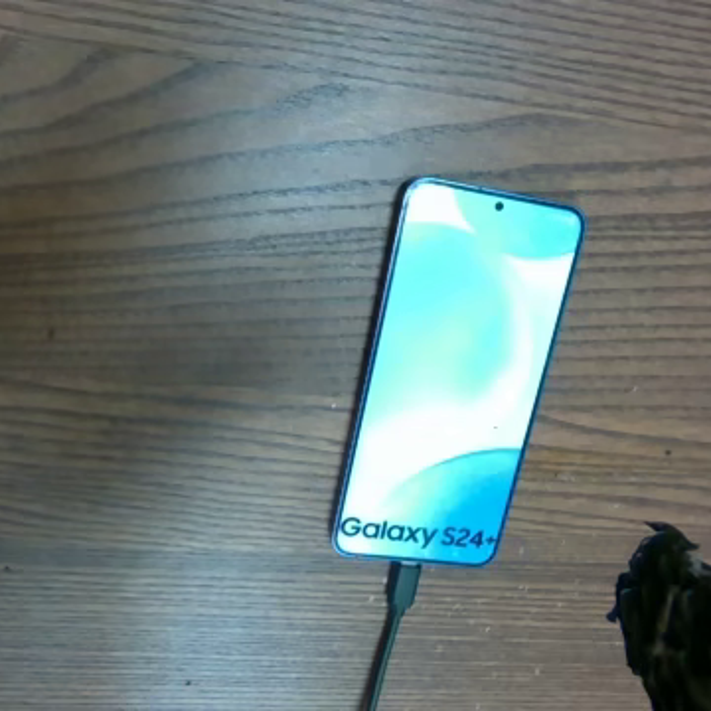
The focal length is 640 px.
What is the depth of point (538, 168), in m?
0.252
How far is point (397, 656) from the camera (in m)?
0.300
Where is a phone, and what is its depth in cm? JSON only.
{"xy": [484, 243], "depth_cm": 24.7}
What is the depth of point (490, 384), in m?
0.261
